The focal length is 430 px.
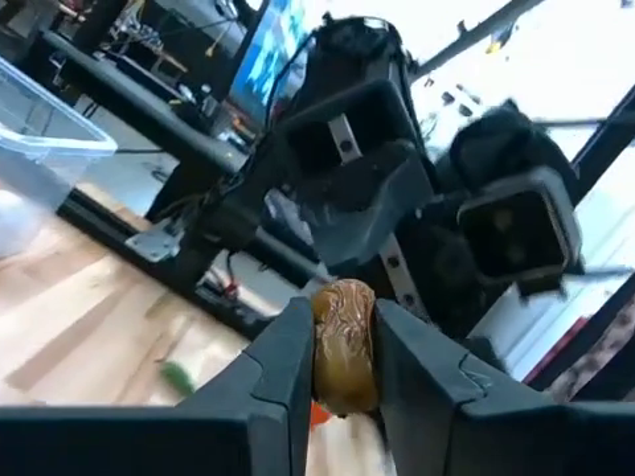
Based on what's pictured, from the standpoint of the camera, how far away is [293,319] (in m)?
0.091

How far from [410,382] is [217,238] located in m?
0.523

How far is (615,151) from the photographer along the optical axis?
56.7 centimetres

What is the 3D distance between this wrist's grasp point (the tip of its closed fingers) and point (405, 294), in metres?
0.108

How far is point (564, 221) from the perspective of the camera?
203 mm

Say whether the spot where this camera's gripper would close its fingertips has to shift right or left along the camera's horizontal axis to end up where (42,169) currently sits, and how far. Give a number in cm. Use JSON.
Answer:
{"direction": "left", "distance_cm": 23.9}

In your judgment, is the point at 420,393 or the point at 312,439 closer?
the point at 420,393

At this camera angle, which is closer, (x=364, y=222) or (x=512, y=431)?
(x=512, y=431)

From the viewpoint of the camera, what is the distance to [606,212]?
3.980m

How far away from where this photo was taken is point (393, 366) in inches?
3.18

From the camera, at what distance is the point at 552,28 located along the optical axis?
380.0 cm

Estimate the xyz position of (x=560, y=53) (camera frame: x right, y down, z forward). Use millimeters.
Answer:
(2114, -1610, 3788)

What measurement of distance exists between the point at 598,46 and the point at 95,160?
14.582 feet

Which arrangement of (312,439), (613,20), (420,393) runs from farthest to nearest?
(613,20)
(312,439)
(420,393)

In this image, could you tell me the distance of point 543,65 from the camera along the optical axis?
384.5 centimetres

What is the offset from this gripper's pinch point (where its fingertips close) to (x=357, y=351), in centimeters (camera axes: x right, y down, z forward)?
(0.2, 0.4, -1.7)

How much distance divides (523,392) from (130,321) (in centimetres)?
46.4

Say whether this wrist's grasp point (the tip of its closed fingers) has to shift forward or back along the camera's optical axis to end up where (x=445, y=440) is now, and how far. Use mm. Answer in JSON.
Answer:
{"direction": "back", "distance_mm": 51}

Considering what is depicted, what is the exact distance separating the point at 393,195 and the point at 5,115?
45.0 centimetres

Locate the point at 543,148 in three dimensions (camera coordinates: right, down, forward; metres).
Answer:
(0.129, -0.051, 0.249)

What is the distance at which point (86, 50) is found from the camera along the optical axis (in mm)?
900

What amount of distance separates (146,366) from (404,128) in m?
0.344

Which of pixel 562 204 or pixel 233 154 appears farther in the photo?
pixel 233 154

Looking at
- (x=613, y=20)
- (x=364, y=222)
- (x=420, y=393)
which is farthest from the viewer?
(x=613, y=20)

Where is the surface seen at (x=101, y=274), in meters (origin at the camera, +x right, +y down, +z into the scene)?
(-0.258, 0.043, 0.499)

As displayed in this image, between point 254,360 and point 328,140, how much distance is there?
0.161 m

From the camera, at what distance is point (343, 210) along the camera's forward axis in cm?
19.6
